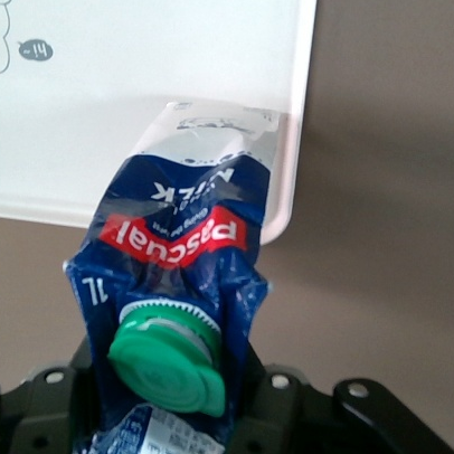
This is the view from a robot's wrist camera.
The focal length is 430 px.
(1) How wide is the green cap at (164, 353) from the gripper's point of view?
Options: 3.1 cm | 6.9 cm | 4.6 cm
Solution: 3.1 cm
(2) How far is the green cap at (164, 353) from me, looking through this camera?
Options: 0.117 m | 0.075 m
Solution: 0.117 m
